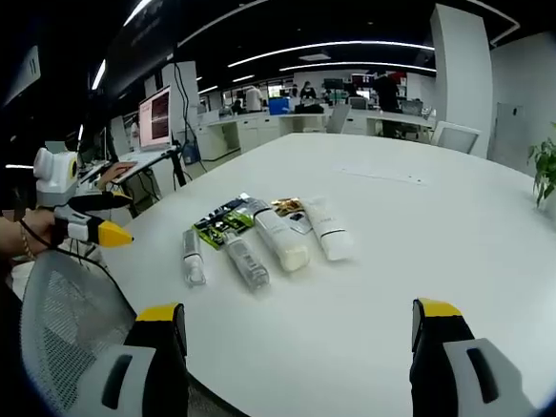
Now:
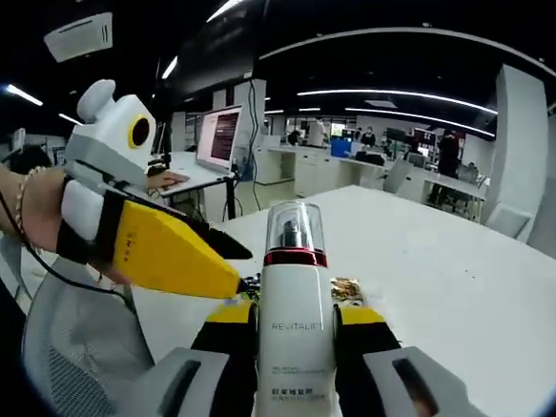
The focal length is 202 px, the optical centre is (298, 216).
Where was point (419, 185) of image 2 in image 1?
[362, 124]
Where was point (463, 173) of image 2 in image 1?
[408, 107]
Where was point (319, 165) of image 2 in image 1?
[261, 127]
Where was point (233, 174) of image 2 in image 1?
[175, 147]
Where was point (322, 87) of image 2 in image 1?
[252, 53]
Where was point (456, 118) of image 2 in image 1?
[394, 60]
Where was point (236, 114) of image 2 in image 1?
[167, 94]
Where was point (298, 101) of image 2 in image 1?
[231, 73]
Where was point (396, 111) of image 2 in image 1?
[331, 62]
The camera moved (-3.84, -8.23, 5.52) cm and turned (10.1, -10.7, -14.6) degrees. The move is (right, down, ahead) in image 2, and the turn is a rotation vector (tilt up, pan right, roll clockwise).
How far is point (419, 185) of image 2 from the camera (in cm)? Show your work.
Match in image 1: (362, 124)
Lens distortion: too large to triangulate
Depth by eye: about 201.0 cm
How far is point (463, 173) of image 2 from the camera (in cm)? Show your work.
Match in image 1: (408, 107)
Lens distortion: too large to triangulate
Depth by eye: about 268.8 cm
